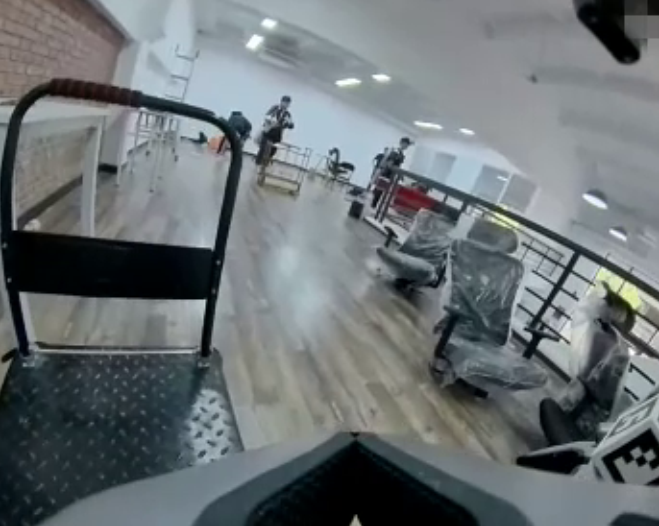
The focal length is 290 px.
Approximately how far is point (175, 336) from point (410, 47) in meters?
4.299

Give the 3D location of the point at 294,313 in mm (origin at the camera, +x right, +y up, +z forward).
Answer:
(-187, -271, 1530)

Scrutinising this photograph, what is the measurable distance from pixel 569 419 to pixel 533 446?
23.5 cm

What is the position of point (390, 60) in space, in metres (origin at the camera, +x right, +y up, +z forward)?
(0.755, 2.653, 3.375)

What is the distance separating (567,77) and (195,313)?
560.1 centimetres

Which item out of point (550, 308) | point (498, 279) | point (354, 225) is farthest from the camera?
point (354, 225)

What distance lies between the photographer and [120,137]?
8.797ft

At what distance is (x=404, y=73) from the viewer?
3.503 meters

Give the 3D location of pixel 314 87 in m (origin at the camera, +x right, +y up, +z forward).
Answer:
(-0.300, 3.167, 4.887)

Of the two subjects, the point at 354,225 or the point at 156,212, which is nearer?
the point at 156,212

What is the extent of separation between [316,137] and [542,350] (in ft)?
15.761

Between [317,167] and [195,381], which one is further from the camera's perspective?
[317,167]

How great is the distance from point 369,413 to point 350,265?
1.624 meters

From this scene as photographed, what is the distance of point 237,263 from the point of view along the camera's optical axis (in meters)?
1.846

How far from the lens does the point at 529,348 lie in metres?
1.351

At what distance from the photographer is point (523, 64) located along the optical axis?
3.457m

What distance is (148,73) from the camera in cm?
304.4

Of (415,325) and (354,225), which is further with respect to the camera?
(354,225)

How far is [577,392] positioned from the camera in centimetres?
106.3

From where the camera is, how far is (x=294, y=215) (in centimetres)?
349.4

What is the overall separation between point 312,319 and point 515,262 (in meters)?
1.274

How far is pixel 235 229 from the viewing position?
2.428m

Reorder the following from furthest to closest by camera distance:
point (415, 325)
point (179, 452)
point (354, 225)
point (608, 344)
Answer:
point (354, 225) → point (415, 325) → point (608, 344) → point (179, 452)
